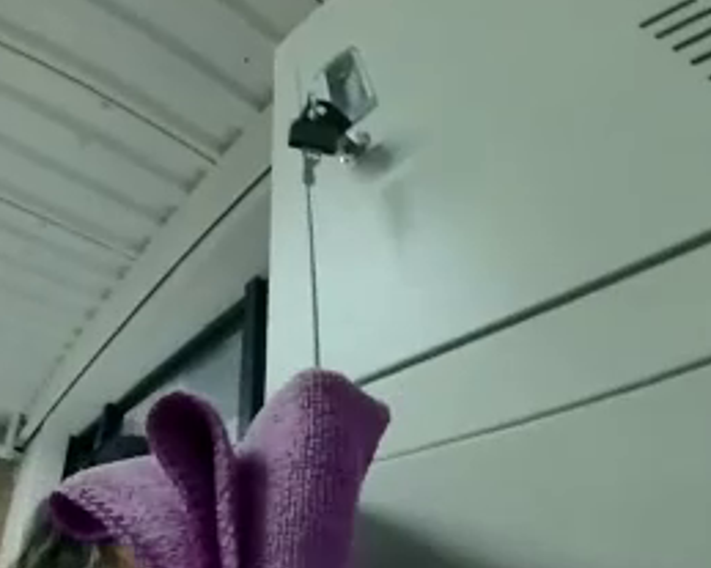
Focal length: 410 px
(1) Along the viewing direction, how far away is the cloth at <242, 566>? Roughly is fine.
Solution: I'd estimate 7 centimetres.
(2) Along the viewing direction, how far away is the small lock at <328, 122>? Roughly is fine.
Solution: I'd estimate 22 centimetres.
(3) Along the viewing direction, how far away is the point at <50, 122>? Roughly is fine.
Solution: I'd estimate 146 centimetres.
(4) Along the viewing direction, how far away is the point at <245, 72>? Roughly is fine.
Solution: I'd estimate 155 centimetres.
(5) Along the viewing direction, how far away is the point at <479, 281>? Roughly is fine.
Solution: I'd estimate 15 centimetres.
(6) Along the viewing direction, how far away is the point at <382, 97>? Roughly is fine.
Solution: I'd estimate 26 centimetres.
